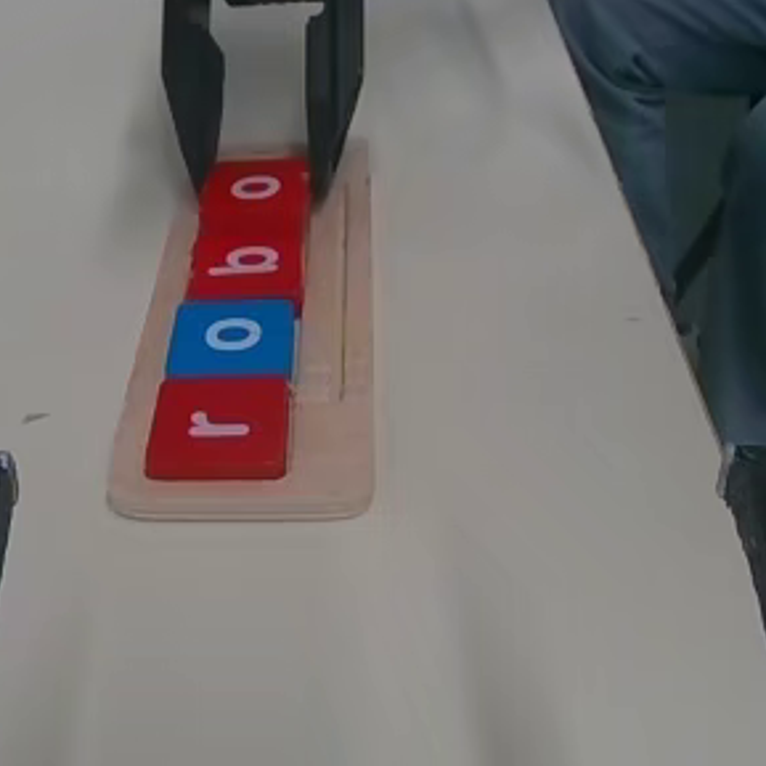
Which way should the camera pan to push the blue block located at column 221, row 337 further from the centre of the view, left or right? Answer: right
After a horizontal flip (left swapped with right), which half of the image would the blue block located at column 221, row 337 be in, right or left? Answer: right
